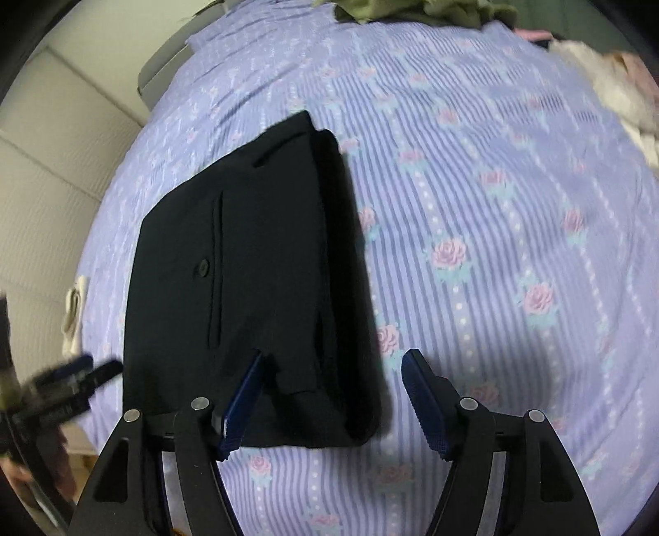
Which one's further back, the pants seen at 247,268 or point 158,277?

Point 158,277.

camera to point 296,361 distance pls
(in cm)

12.5cm.

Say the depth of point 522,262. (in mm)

119mm.

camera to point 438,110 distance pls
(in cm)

17.1cm.

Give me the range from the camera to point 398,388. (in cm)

12.7cm.

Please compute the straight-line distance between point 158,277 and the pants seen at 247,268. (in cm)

14.5cm.

